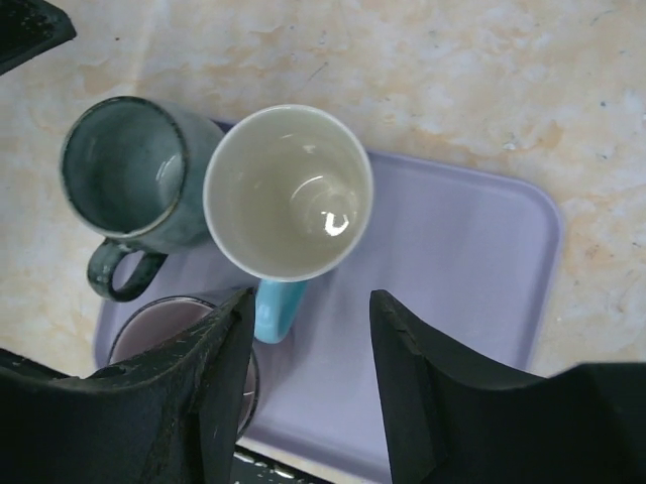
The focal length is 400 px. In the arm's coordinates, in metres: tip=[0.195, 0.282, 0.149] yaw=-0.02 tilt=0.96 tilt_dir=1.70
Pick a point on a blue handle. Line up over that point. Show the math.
Blue handle: at (277, 312)
Going straight down, the gripper lands at: (353, 287)
Offset right in the image ≈ -0.027 m
Offset up in the image ≈ -0.010 m
Image right, in the arm's axes = (cos(yaw), sin(yaw)) = (cos(-0.02), sin(-0.02)) = (1.000, -0.020)
Image up, in the arm's axes = (-sin(yaw), cos(yaw)) = (0.020, 1.000)
Move = offset right * image right + offset up * image up = -0.027 * (1.000, -0.020) + (-0.010) * (0.020, 1.000) = (-0.027, -0.009) m
New position = tip + move = (0.195, 0.282) + (-0.027, -0.009) = (0.168, 0.273) m
Length of the move = sqrt((-0.027)^2 + (-0.009)^2) = 0.028 m
Lined up to begin with (within 0.02 m)? 0.028 >= 0.02, so no
